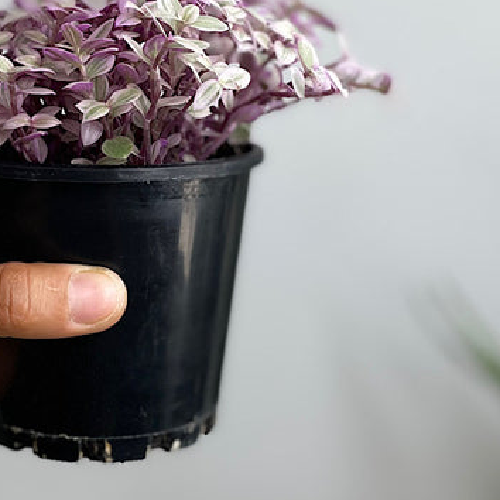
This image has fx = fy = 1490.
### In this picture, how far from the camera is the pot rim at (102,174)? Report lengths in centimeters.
approximately 45 cm

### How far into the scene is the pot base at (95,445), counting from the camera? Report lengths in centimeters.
approximately 49 cm

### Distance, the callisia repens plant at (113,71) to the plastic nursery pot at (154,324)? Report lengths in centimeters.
approximately 8 cm

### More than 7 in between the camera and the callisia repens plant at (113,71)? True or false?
true

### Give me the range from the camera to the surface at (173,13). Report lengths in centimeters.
approximately 45 cm

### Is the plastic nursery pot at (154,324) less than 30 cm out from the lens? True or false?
false

